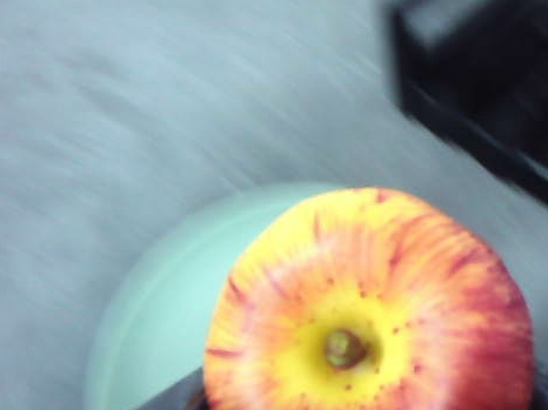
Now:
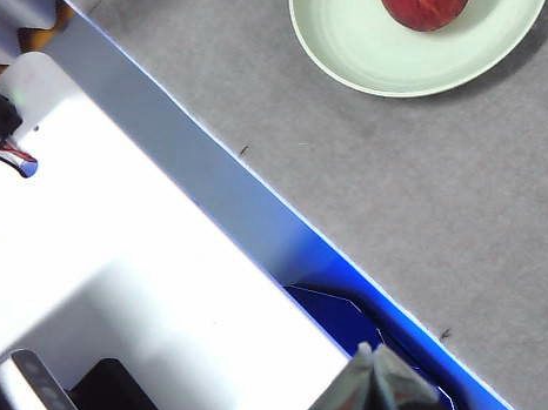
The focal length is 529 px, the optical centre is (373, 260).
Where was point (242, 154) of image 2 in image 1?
out of view
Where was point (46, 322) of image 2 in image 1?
out of view
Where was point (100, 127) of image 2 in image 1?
out of view
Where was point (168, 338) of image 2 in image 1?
out of view
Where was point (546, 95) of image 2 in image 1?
out of view
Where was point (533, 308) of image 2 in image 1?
out of view
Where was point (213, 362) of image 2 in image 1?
out of view
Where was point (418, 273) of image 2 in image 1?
out of view
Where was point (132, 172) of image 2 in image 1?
out of view
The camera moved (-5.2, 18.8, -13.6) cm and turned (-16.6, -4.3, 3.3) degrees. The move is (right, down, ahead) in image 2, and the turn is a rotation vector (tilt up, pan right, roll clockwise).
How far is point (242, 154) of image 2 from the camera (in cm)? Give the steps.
Same point in image 1: out of view, so can't triangulate
Depth by eye ≈ 43.3 cm
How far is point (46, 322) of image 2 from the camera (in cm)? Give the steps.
Same point in image 1: out of view, so can't triangulate
Depth by eye ≈ 43.2 cm
